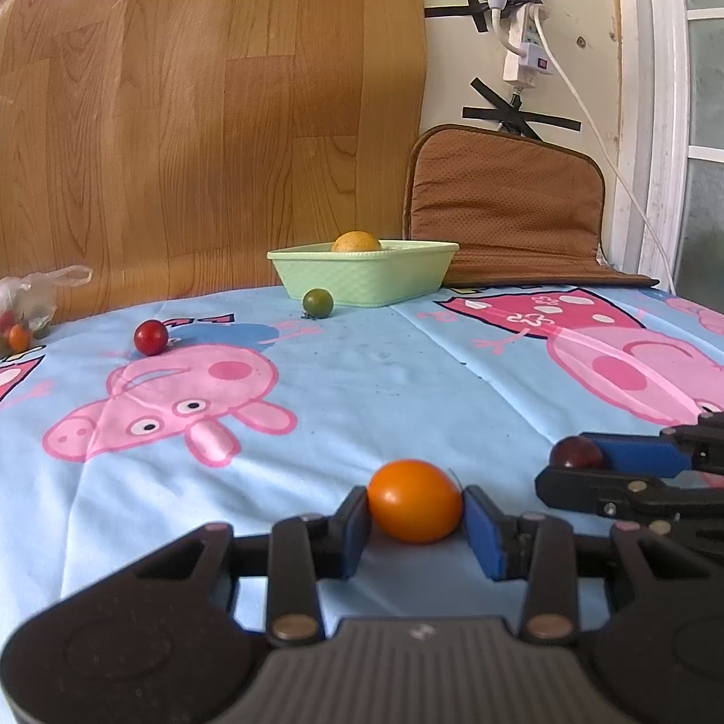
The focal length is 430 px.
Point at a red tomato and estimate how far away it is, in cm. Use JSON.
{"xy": [152, 333], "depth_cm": 28.8}
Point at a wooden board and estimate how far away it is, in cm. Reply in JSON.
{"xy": [158, 144], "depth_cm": 40.2}
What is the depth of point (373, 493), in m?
0.141
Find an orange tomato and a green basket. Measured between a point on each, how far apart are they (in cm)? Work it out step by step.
Orange tomato: pixel (416, 502), depth ≈ 13.6 cm
Green basket: pixel (406, 270), depth ≈ 40.8 cm
Gap in the image plane ≈ 15.8 cm
Depth gap = 40.8 - 13.6 = 27.2 cm
Total distance = sqrt(gap in the image plane^2 + depth gap^2) = sqrt(15.8^2 + 27.2^2) = 31.5 cm
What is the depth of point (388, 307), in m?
0.408
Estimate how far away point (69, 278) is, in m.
0.400
